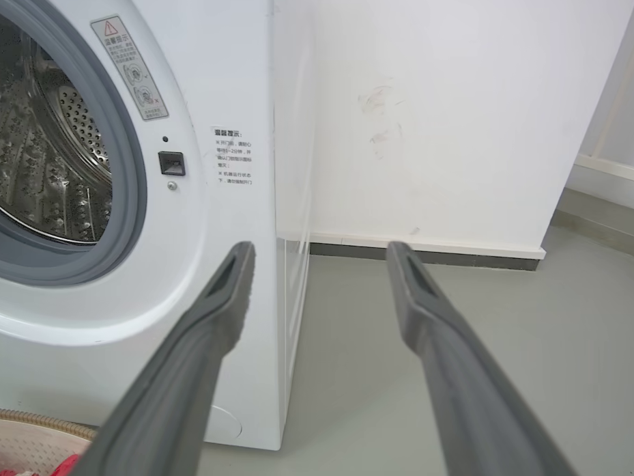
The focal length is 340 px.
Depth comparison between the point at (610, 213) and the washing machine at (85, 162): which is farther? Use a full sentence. Depth comparison of the point at (610, 213) and the washing machine at (85, 162): the farther is the point at (610, 213).
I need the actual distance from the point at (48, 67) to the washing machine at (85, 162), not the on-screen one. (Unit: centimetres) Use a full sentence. The 3D distance between the point at (48, 67) and the washing machine at (85, 162) comes to 19.3 cm.
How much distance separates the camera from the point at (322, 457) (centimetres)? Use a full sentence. The estimated depth of the point at (322, 457) from the camera is 53.8 cm.
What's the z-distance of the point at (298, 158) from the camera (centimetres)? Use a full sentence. Seen from the camera, the point at (298, 158) lies at a depth of 46.4 cm.
